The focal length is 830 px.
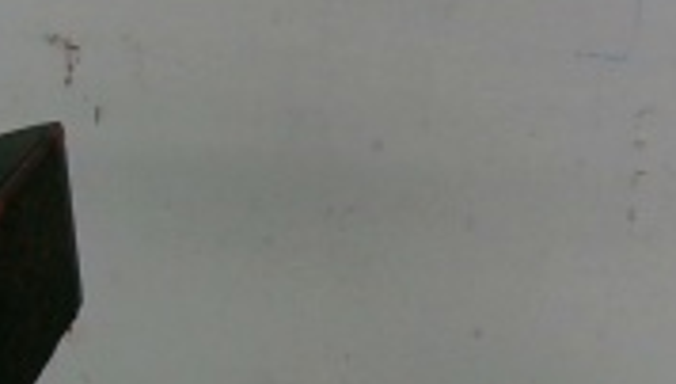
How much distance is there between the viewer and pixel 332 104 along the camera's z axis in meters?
0.231

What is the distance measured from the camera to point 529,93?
0.224m

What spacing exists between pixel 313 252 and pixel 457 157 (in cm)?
5.1

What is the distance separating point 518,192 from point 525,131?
0.018m

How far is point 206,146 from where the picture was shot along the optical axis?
239 millimetres

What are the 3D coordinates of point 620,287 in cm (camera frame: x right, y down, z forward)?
(8.2, 2.7, 24.1)

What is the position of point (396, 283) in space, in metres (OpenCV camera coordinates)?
(0.018, 0.026, 0.248)

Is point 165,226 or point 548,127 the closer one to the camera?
point 548,127

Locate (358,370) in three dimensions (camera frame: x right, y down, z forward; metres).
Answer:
(0.007, 0.054, 0.259)

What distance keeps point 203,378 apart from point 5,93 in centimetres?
10.5

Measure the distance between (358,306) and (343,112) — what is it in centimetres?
6.0

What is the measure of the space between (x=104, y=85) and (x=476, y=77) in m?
0.105

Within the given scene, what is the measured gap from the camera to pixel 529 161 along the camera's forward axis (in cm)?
23.1

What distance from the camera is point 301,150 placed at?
236 millimetres

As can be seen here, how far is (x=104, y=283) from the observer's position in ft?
0.845

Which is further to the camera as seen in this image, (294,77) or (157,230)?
(157,230)

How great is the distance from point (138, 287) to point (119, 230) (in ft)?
0.062

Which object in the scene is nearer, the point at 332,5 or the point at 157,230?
the point at 332,5

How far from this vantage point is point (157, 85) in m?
0.234

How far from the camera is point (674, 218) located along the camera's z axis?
0.762ft

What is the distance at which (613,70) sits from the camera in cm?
21.9
